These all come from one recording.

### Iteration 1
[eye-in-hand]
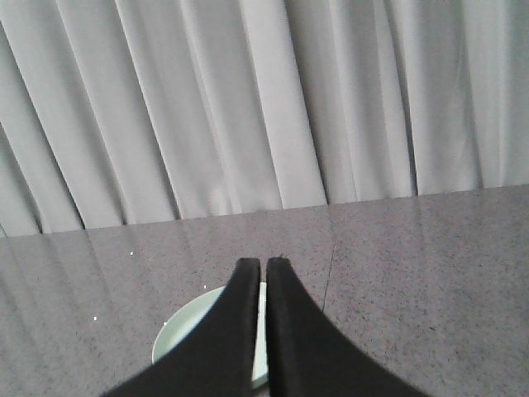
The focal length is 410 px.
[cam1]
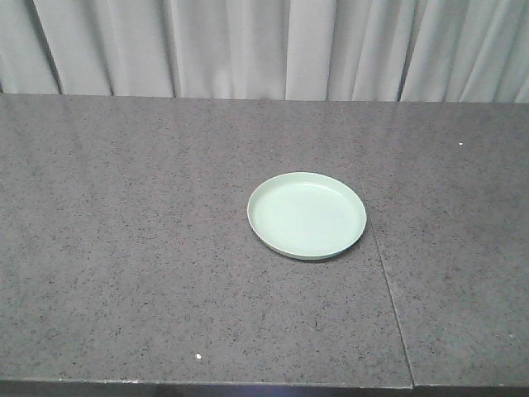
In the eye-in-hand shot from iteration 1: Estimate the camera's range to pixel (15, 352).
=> Estimated at 57.5 cm.
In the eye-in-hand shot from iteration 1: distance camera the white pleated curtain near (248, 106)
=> 80.9 cm from the camera.

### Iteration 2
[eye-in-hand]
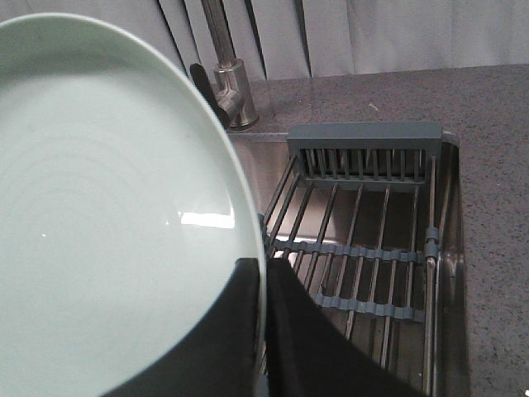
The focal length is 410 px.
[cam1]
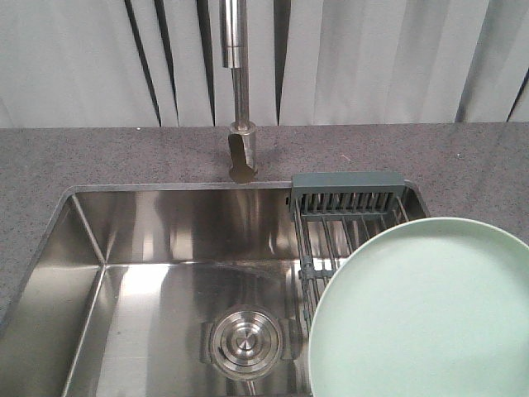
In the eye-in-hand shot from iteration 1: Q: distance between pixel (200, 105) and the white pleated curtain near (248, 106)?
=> roughly 10.3 cm
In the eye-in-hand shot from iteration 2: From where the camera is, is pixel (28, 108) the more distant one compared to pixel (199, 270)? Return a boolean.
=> true
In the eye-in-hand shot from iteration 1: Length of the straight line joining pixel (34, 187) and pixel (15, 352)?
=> Just about 53.0 cm.
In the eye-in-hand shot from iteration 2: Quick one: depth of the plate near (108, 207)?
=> Roughly 14.9 cm from the viewpoint.
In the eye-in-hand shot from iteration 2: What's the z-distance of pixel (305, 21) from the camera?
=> It's about 62.4 cm away.
